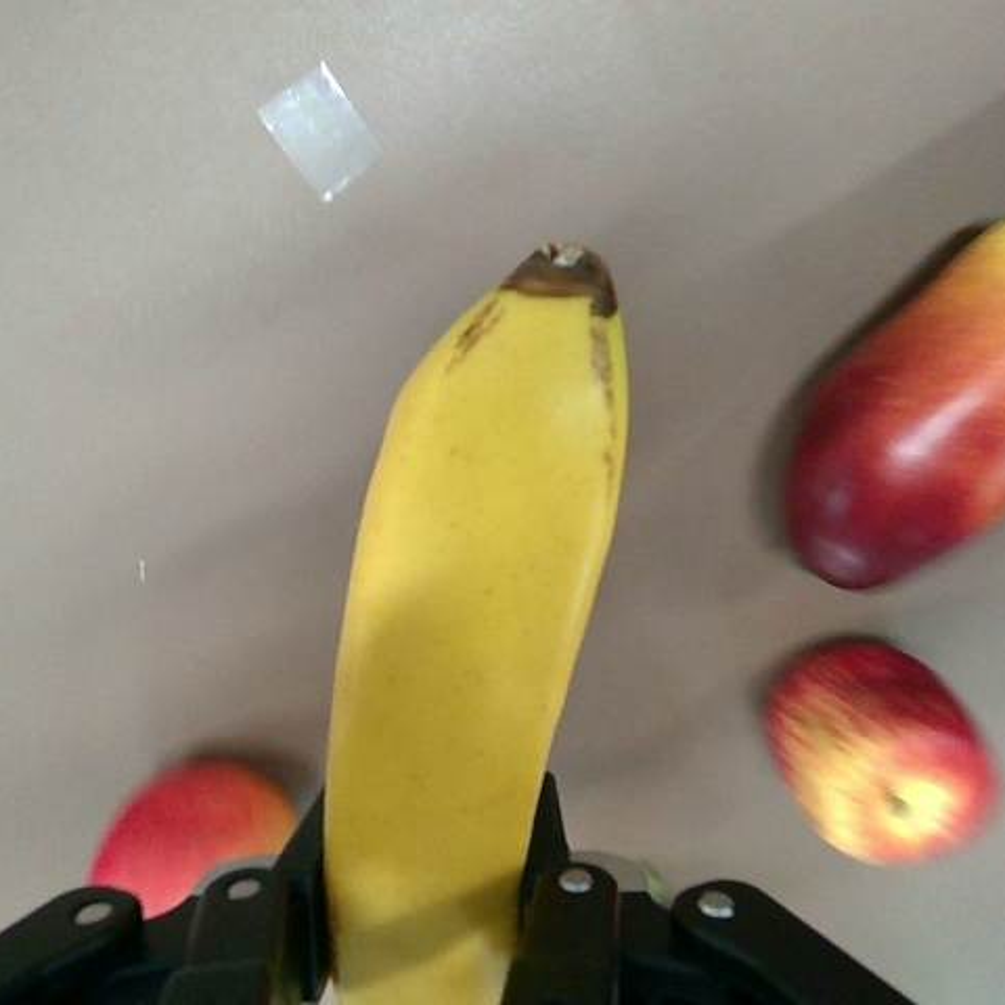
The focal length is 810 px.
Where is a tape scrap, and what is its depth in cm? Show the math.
Location: (321, 128)
Edge pixels: (287, 159), (354, 109)
Span in pixels = sqrt((354 - 287)**2 + (159 - 109)**2) = 84 px
Real span ~ 2.4 cm
Distance = focal length * real span / span in pixels = 810 * 2.4 / 84 = 23.1 cm
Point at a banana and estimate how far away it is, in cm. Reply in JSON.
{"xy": [472, 629], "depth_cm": 11.0}
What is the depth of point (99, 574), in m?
0.29
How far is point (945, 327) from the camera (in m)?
0.23
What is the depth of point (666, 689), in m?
0.33
